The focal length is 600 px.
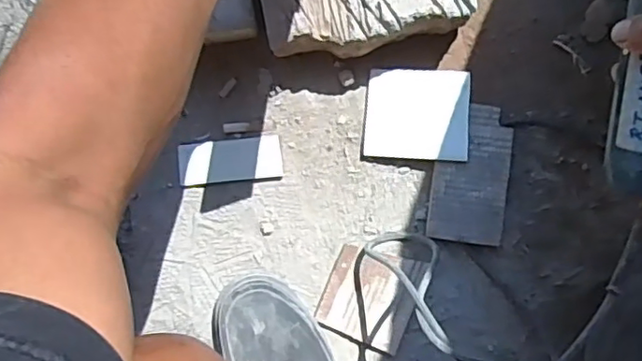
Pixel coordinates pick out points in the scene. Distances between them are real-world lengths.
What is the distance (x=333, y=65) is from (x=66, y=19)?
1.253 feet

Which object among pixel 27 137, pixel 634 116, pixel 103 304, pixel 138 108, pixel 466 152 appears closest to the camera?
pixel 103 304

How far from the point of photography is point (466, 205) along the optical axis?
0.607 metres

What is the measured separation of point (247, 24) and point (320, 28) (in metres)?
0.075

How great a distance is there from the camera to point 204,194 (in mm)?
634

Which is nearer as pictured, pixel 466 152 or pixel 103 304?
pixel 103 304

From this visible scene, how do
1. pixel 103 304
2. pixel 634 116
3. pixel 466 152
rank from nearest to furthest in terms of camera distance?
pixel 103 304 → pixel 634 116 → pixel 466 152

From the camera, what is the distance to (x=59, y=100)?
252 mm

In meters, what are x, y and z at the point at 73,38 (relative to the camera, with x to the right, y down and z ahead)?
(-0.110, -0.063, 0.265)

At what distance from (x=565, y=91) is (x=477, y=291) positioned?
0.233 meters

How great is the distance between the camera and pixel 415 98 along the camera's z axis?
61.8 centimetres

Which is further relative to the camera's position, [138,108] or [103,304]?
[138,108]

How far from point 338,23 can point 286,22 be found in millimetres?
49

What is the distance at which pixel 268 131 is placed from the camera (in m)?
0.632

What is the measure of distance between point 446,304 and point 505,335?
7.3 cm

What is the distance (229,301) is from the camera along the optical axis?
0.588 meters

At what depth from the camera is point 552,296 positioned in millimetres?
625

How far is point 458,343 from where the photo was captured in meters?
0.617

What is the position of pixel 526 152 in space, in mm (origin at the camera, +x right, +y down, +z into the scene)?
(213, -29, 617)

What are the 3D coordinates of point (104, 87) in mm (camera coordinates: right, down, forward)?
(-97, -42, 266)

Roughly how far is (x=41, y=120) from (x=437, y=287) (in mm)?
458

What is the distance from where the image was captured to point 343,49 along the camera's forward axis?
1.921 feet

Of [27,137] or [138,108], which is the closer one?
[27,137]
